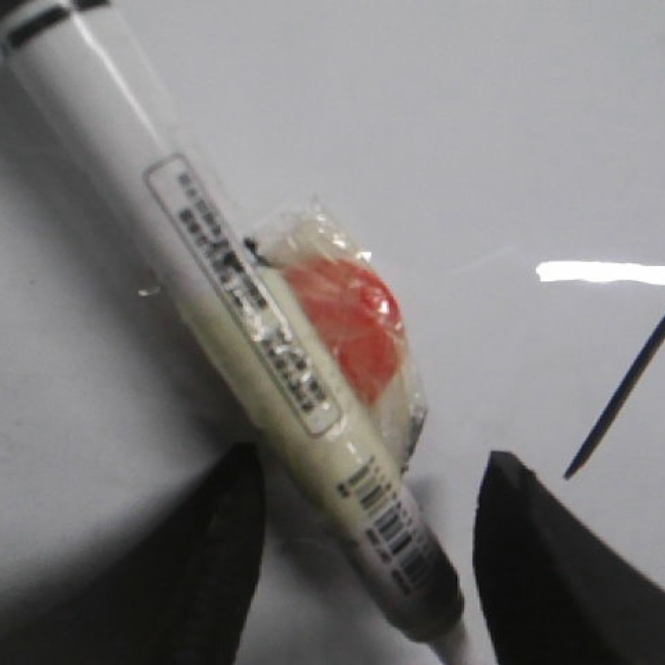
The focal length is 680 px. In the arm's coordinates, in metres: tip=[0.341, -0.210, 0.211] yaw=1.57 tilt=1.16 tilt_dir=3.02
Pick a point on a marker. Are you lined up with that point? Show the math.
Marker: pixel (74, 54)
Spot straight below the gripper: (369, 499)
Offset right in the image ≈ -0.055 m
Offset up in the image ≈ 0.021 m
Image right, in the arm's axes = (cos(yaw), sin(yaw)) = (cos(1.57), sin(1.57)) = (0.001, 1.000)
Image up, in the arm's axes = (-sin(yaw), cos(yaw)) = (-1.000, 0.001)
Move = offset right × image right + offset up × image up = -0.055 × (0.001, 1.000) + 0.021 × (-1.000, 0.001) = (-0.021, -0.055) m
Goal = tip + move = (0.341, -0.210) + (-0.021, -0.055) = (0.320, -0.265) m
Length of the move = √((-0.021)² + (-0.055)²) = 0.059 m
Lined up (within 0.02 m)? 0.059 ≥ 0.02, so no
